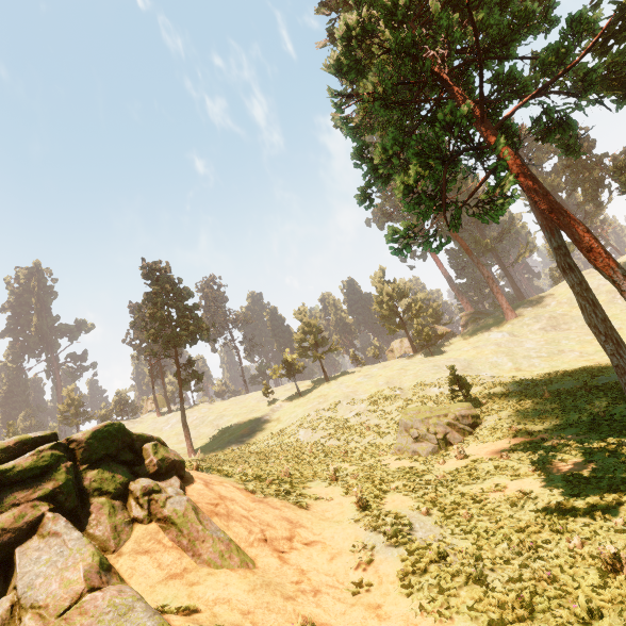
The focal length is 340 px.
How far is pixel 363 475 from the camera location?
1767 cm

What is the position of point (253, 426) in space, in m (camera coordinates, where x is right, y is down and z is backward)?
(-7.14, 13.73, -40.74)

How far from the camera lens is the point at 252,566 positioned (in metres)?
9.77

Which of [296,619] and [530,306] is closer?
[296,619]

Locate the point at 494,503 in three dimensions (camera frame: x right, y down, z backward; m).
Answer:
(6.79, 7.15, -12.73)

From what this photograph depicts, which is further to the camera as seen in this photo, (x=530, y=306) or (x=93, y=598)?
(x=530, y=306)

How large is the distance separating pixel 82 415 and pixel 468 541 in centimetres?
7495

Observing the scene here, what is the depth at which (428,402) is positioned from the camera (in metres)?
30.9

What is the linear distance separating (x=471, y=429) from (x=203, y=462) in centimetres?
2305

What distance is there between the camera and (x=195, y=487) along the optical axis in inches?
499

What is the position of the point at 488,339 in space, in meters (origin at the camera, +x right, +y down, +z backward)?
(25.01, 3.83, -48.92)

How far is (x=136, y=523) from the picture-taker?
10.2m

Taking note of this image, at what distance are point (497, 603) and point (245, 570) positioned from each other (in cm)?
648

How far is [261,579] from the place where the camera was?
9271 millimetres

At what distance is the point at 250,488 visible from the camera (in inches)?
558

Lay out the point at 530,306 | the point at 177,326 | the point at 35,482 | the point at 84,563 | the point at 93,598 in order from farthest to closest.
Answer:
the point at 530,306, the point at 177,326, the point at 35,482, the point at 84,563, the point at 93,598

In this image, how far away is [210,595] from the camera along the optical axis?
27.6 feet

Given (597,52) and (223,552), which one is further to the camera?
(597,52)

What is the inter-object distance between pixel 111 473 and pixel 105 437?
1.18 metres

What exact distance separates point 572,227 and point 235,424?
4232 centimetres

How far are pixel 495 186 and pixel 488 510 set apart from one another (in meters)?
11.5

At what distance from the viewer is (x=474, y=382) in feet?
107

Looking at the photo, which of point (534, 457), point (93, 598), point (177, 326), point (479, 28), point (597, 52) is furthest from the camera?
point (177, 326)
